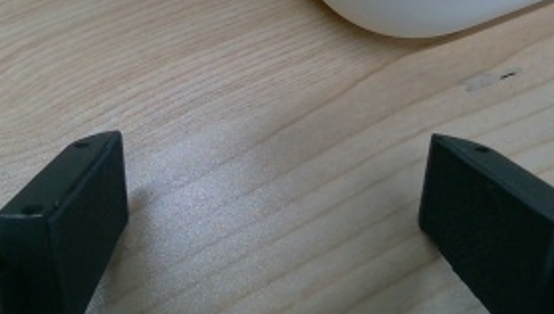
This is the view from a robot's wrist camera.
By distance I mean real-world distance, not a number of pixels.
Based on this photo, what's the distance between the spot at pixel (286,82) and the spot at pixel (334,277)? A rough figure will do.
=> 5 cm
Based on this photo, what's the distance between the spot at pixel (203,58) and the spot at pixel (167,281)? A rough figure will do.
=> 6 cm
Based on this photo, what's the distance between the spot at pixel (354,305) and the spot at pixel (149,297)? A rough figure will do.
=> 5 cm
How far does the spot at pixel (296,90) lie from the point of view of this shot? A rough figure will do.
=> It's 12 cm away.
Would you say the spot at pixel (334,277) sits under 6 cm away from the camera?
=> No.
